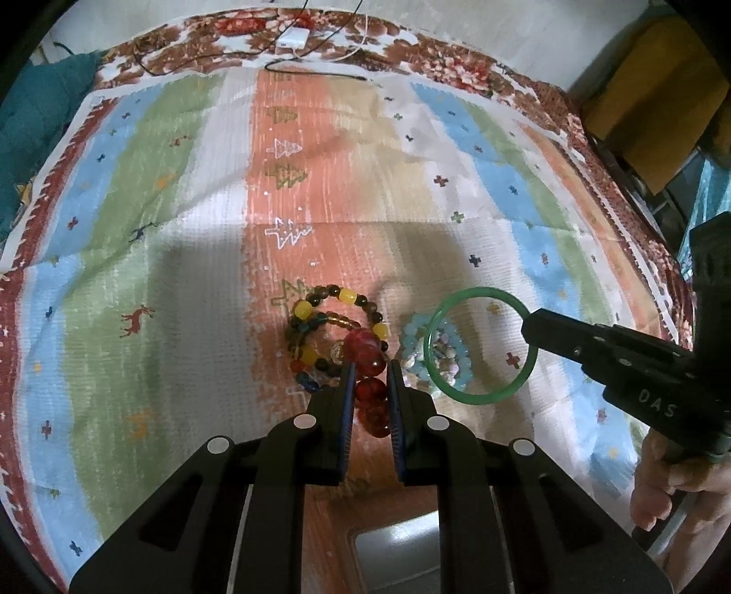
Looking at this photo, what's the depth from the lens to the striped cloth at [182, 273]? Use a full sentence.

Measured from the camera, the striped cloth at [182, 273] is 196 millimeters away.

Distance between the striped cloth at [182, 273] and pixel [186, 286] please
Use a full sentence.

Pixel [186, 286] lies at a distance from the striped cloth at [182, 273] of about 13 millimeters.

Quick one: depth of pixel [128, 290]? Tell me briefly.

The camera depth at pixel [128, 290] is 172 millimeters.

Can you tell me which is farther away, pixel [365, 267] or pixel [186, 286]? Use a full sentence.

In this photo, of pixel [365, 267] and pixel [186, 286], the more distant one is pixel [365, 267].

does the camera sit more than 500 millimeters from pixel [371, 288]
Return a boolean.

false

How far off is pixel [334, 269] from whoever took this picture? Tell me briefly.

From the lens, pixel [334, 269] is about 238 millimeters away.

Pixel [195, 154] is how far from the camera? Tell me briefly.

Along the camera's viewing axis, pixel [195, 154] is 246 millimeters out.

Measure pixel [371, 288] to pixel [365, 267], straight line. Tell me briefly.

Between pixel [371, 288] and pixel [365, 267], the distance is 21 millimeters.

